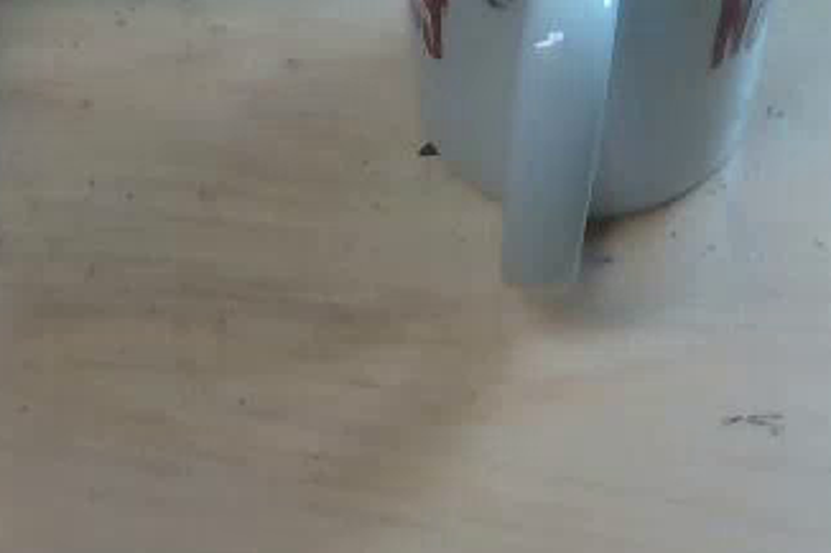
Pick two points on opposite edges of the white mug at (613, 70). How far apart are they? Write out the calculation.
Actual size ≈ 7.4 cm
Opposite edges: (419, 70), (755, 70)
Size in pixels = 755 - 419 = 336 px
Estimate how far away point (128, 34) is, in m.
0.393
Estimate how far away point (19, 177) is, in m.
0.370
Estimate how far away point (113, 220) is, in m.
0.363
